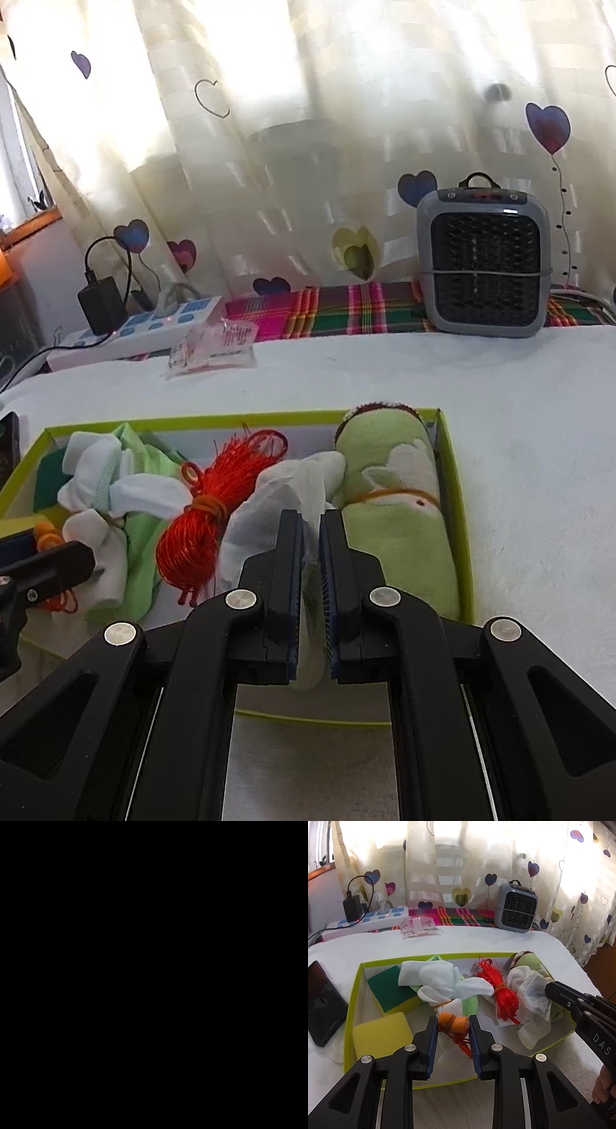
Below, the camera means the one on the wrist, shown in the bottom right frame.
From where the picture was taken, the green-rimmed box at column 353, row 991 is about 13.0 cm away.
Of point column 369, row 1028 and point column 438, row 1048, the shallower in depth is point column 369, row 1028.
Comparing how far point column 404, row 1055 and point column 443, row 1022 are from the camera, the farther is point column 443, row 1022.
Judging by eye, point column 430, row 886 is 35.9 cm from the camera.
The image puts point column 533, row 974 at a depth of 16.9 cm.
Judging by eye, point column 472, row 1067 is 12.8 cm from the camera.
